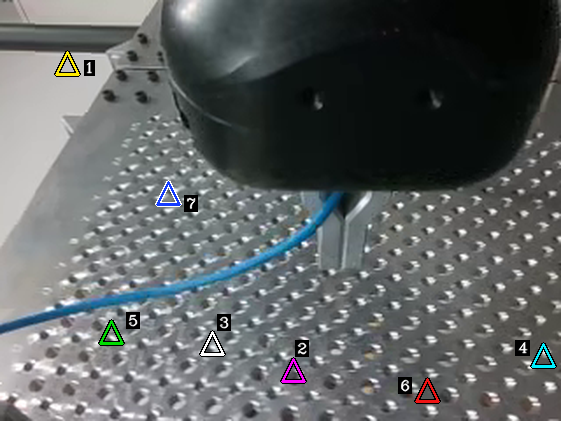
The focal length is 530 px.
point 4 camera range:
11.3 inches
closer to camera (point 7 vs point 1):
point 7
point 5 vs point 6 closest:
point 6
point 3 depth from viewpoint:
12.1 inches
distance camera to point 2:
11.5 inches
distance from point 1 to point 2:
67.9 inches
